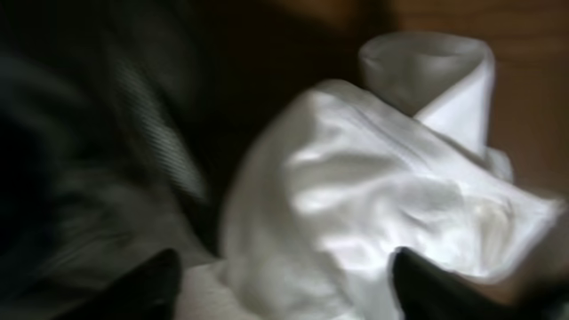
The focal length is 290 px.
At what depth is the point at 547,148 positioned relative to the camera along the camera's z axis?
356 mm

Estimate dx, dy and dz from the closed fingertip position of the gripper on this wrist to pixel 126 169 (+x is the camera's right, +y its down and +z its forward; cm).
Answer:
(-6.3, -3.0, 1.9)

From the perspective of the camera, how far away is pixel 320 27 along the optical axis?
0.201m

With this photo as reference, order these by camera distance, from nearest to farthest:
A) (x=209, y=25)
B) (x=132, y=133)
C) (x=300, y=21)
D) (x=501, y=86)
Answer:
(x=132, y=133), (x=209, y=25), (x=300, y=21), (x=501, y=86)

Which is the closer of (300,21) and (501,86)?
(300,21)

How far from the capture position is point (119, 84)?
0.110 metres

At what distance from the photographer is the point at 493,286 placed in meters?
0.405

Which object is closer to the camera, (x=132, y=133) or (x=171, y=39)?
(x=132, y=133)

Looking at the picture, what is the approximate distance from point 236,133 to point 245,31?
0.067m

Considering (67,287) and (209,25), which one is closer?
(67,287)

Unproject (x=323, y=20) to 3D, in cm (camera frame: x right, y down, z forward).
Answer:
(2.5, -9.7, 20.0)

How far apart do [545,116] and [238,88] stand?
365 mm

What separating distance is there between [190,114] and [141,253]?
77 mm

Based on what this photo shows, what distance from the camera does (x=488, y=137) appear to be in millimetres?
306

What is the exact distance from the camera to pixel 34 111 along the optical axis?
0.366 feet

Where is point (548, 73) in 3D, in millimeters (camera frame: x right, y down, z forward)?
(287, -96, 314)

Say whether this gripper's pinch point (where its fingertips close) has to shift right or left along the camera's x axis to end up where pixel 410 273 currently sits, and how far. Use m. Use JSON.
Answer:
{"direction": "right", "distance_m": 0.037}

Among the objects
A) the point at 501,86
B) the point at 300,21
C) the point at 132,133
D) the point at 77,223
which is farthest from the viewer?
the point at 501,86

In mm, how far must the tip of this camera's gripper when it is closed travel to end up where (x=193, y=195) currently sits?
62

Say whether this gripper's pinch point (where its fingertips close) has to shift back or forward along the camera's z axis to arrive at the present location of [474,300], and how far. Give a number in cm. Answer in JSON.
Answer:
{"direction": "back", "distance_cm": 3.5}

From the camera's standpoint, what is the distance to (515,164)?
1.114 ft

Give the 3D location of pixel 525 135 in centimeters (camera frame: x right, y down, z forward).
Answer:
(27.7, -2.9, 33.2)

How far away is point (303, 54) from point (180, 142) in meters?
0.116

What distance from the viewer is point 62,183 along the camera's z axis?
127 mm

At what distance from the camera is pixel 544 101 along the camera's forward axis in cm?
32.6

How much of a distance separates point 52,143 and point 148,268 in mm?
85

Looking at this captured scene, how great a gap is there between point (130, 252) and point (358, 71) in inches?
7.58
